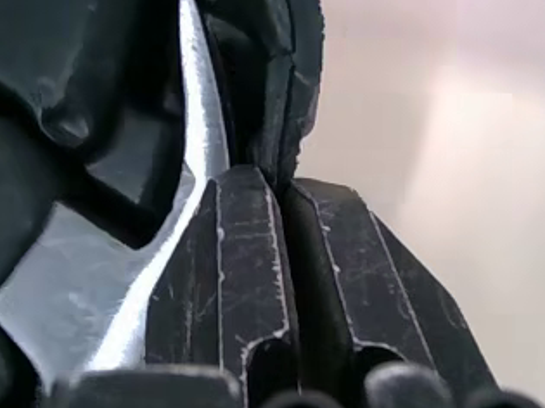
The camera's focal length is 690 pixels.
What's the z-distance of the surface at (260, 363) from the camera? Approximately 63 mm
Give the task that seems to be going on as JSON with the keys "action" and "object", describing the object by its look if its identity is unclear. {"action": "grasping", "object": "black object with a rough edge"}
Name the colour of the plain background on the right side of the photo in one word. Beige
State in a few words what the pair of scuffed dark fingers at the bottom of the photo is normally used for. Gripping and holding objects
